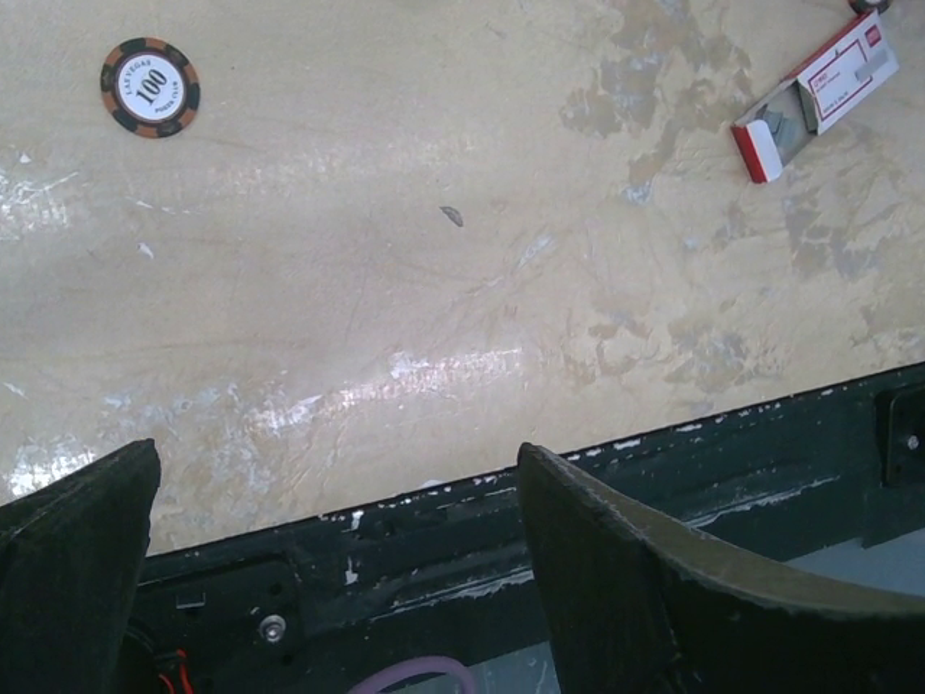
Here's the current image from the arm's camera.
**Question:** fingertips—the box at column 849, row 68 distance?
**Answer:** 39.9 centimetres.

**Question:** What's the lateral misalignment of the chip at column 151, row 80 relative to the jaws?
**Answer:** Left by 8.4 centimetres.

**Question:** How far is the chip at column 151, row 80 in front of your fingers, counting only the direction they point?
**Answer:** 17.8 centimetres.

